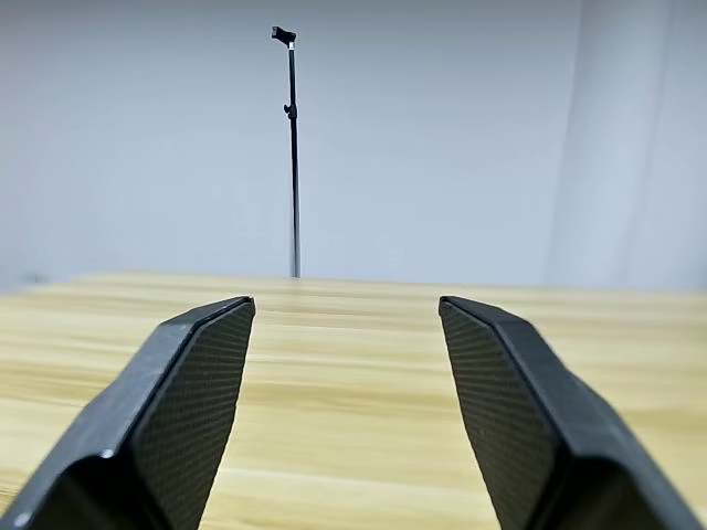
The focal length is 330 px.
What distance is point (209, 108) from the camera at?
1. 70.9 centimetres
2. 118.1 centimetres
2
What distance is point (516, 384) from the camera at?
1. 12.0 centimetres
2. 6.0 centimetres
2
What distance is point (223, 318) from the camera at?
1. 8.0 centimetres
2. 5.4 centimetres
1
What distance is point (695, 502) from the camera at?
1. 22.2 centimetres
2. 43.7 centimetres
1
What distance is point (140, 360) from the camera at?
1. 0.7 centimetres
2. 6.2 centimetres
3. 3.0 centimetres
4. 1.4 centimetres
2
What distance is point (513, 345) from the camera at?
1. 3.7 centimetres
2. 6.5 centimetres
2
